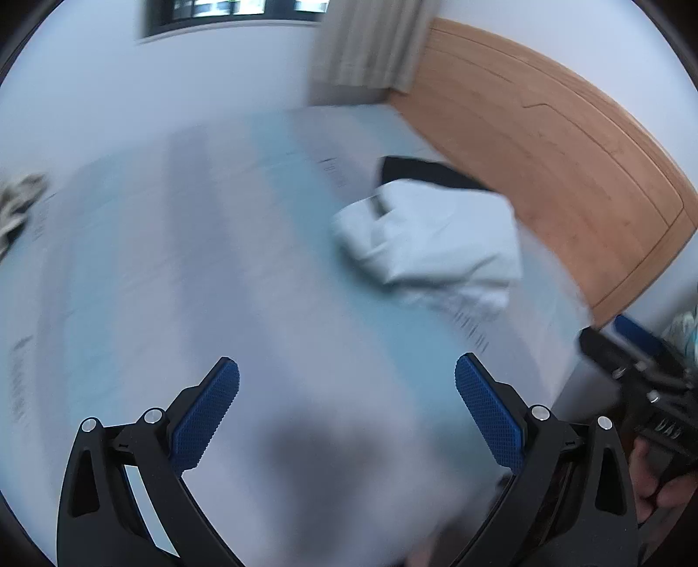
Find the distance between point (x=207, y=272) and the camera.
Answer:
0.463 m
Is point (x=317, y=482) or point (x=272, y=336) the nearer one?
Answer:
Point (x=317, y=482)
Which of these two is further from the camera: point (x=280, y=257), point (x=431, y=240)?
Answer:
Point (x=280, y=257)
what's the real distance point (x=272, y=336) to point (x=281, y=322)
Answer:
0.028 m
